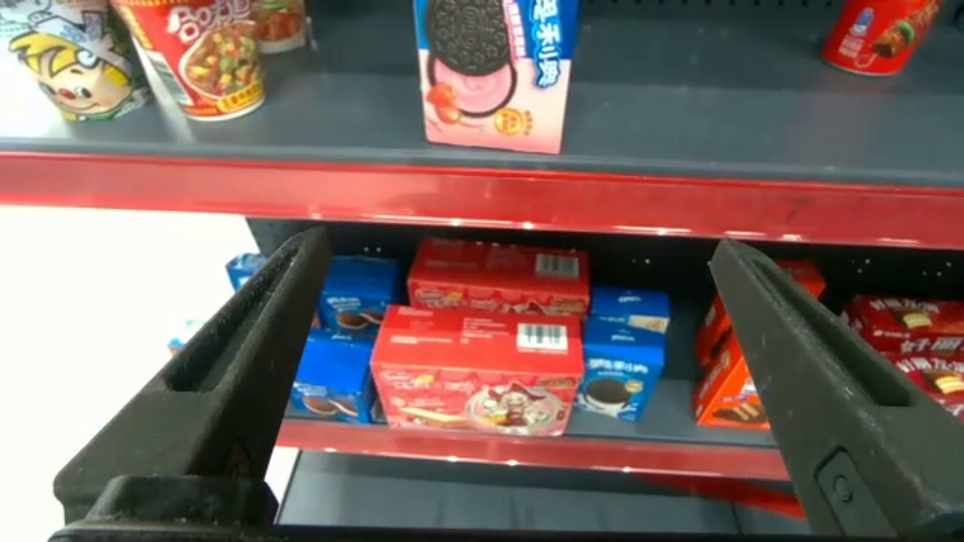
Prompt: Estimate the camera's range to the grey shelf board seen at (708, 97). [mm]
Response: 410mm, roughly.

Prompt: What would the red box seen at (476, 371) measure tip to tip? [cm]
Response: Around 23.7cm long.

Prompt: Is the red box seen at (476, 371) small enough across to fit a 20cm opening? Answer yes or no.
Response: Yes.

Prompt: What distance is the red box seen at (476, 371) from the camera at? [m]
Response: Its depth is about 0.557m.

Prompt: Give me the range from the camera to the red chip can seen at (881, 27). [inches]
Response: I'd say 16.4in.

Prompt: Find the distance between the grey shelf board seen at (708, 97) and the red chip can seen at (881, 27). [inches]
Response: Straight line: 6.4in.

